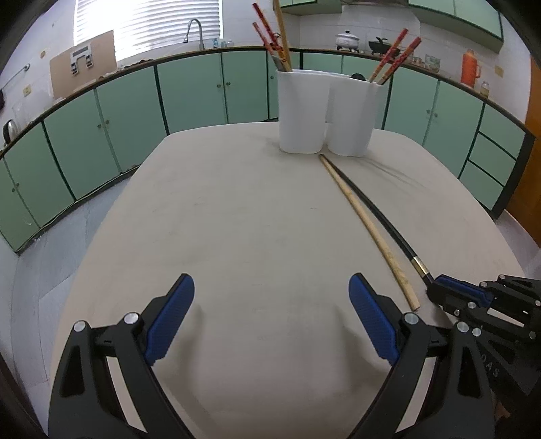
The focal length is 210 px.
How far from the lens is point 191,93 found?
121.4cm

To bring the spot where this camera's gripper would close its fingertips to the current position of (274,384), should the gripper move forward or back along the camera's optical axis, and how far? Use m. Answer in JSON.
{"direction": "back", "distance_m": 0.033}

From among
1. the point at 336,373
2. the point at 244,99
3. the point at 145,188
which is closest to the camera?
the point at 336,373

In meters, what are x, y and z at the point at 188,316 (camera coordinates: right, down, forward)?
(-0.059, 0.068, 0.130)

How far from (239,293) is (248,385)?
0.068 m

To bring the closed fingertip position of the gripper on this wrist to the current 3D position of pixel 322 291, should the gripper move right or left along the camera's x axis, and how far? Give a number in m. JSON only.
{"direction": "right", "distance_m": 0.037}

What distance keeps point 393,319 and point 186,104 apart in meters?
1.626

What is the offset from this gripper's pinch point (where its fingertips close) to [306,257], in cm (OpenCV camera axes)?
(2.9, -0.5, 3.6)

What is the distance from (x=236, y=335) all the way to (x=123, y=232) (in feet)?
0.561

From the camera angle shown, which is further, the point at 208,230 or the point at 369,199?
the point at 369,199

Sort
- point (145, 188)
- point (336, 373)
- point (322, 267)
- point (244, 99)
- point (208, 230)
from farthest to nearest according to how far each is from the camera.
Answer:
point (244, 99) > point (145, 188) > point (208, 230) > point (322, 267) > point (336, 373)

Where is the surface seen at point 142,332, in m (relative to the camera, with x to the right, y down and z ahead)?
(-0.053, 0.045, 0.064)

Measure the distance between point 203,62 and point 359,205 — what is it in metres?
1.553

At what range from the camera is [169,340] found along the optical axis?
0.247 feet

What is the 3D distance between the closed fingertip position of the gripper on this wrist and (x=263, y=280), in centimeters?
2.5

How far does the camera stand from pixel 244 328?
12.5 cm

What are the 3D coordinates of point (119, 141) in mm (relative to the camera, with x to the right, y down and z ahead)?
(-1047, -553, 1073)

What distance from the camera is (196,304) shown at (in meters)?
0.137

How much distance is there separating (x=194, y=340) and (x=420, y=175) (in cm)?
36.3

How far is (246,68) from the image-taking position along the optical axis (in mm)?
1348

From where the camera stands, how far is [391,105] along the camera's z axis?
1237 millimetres

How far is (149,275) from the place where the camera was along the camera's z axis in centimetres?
15.4

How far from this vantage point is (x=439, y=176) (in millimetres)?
271

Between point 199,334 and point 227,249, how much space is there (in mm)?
76

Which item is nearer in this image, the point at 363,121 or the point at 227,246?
the point at 227,246

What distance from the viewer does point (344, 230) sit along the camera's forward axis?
7.37 inches

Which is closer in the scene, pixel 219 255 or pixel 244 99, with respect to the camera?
pixel 219 255
